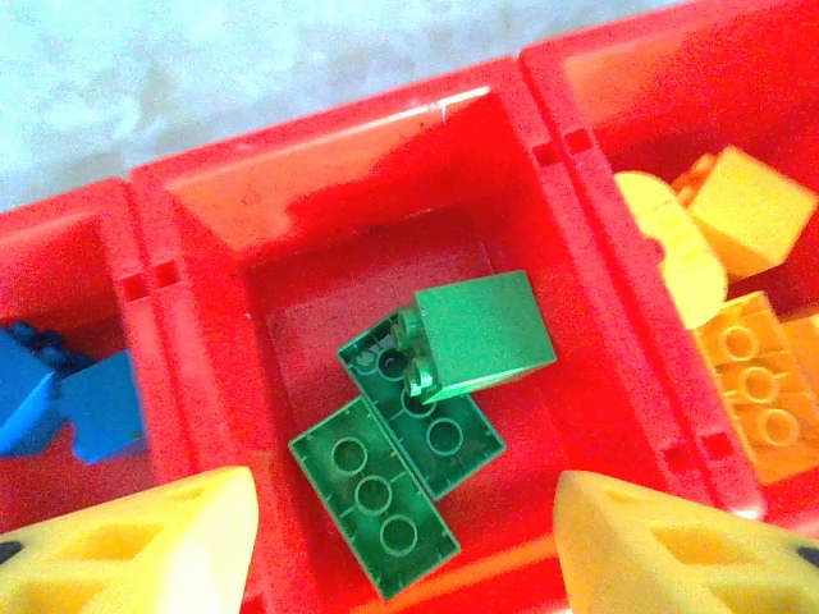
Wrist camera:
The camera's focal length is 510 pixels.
1. Across the image, toward the blue lego at x=97, y=397, which way does the yellow brick at x=751, y=211 need to go? Left or right?
Left
2. Hey, quick question: would the green lego at x=397, y=534 be too wide for the gripper if the fingers open to 2 cm? Answer yes or no.
Yes
3. Against the blue lego at x=97, y=397, is the green lego at x=397, y=534 positioned right or left in this shot?
Right
4. Up or down in the image: which way must the green lego at x=397, y=534 move to reach the blue lego at x=97, y=397?
Up
5. Which direction in the image, down or up, should the yellow brick at x=751, y=211 be moved toward the blue lego at x=97, y=397?
Down
